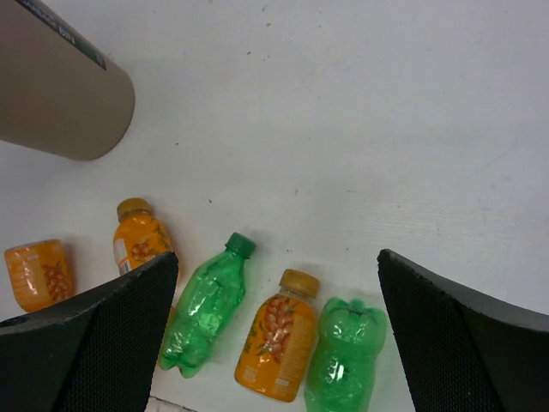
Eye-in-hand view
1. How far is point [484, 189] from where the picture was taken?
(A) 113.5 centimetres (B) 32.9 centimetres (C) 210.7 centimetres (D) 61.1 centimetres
B
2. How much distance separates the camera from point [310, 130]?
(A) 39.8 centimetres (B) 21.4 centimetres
A
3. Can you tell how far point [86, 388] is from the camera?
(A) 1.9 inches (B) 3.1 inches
B
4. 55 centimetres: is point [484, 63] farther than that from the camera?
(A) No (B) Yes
A
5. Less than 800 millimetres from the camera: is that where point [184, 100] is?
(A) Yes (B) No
A
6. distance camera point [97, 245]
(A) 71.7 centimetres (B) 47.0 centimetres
B
